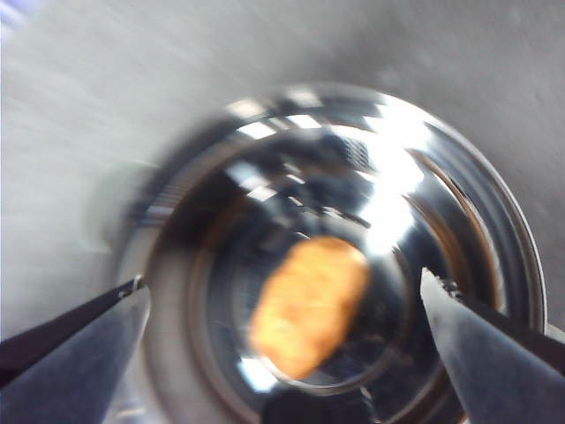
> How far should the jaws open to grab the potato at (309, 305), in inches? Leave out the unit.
2.3
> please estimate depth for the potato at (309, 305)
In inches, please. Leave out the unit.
9.3
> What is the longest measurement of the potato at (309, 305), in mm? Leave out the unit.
91
